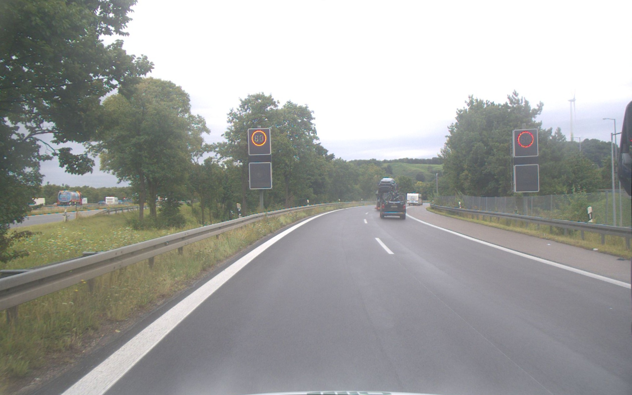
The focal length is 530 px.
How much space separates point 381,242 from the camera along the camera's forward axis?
18651 millimetres

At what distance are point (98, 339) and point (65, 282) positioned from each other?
3.06 ft

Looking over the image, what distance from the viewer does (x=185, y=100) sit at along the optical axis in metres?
50.0

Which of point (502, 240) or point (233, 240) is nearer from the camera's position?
point (233, 240)

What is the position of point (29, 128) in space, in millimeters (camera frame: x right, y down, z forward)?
(-6049, -1302, 11032)

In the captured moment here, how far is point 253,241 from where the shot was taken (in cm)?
1690

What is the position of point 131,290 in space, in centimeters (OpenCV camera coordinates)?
(-264, 128, 740)

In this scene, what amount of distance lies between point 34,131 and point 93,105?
2.00 meters

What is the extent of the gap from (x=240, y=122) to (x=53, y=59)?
1150 inches

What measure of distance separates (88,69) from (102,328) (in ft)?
17.9

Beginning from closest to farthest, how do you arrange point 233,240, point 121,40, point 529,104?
point 121,40 → point 233,240 → point 529,104

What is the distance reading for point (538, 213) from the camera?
29.6 meters

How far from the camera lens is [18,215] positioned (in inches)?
377

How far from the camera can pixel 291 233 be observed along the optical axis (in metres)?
22.4

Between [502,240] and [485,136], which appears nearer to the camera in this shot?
[502,240]

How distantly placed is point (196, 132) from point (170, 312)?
4496cm

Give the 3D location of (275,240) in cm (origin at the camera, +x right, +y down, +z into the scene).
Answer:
(-160, 155, 1851)

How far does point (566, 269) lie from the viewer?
1222 cm

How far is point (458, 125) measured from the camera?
208ft

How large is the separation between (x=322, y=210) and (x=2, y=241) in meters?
43.0

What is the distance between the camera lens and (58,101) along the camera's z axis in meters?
10.2

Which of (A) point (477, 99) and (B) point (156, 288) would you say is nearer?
(B) point (156, 288)

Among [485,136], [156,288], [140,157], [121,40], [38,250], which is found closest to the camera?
[156,288]
